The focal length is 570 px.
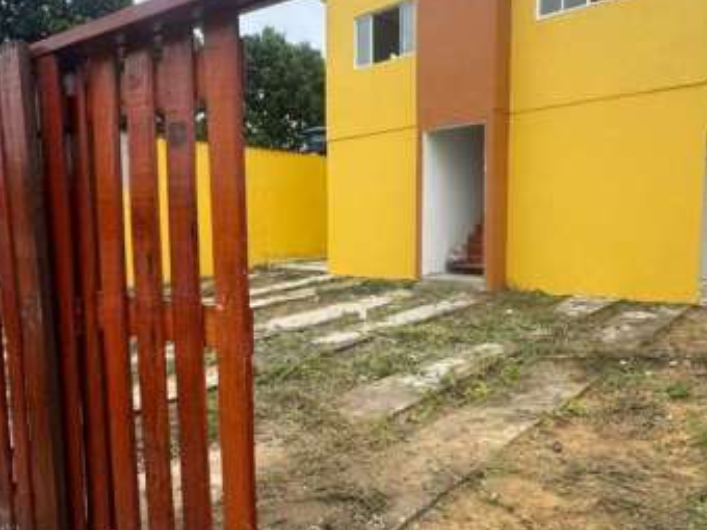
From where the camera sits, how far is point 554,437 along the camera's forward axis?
11.9ft

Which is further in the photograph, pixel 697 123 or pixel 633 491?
pixel 697 123

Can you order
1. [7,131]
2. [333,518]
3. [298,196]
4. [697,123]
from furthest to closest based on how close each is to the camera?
[298,196], [697,123], [333,518], [7,131]

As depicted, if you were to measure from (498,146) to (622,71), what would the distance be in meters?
2.04

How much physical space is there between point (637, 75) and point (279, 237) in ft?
33.0

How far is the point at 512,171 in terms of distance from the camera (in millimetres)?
9543

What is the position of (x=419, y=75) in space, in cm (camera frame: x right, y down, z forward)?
(116, -334, 1019)

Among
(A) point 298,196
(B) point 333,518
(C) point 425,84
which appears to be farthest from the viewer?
(A) point 298,196

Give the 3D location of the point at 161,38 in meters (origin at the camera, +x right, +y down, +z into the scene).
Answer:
(-0.55, -0.64, 1.64)

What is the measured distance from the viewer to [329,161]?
12038 millimetres

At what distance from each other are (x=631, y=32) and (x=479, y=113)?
93.7 inches

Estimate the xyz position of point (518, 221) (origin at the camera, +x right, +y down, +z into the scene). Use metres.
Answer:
(2.74, -0.72, 9.51)

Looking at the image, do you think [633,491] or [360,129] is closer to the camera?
[633,491]

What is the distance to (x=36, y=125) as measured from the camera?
6.37 feet

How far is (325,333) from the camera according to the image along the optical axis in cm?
663

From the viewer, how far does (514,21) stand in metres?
9.36

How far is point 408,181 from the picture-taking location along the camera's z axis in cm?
1077

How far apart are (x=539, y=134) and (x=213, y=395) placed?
7064 mm

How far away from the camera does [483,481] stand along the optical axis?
3.04 metres

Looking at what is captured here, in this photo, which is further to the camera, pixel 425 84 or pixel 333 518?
pixel 425 84

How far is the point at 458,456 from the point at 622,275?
615 centimetres

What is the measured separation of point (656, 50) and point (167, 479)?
8574 mm

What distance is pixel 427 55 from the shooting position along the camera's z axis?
1000 cm
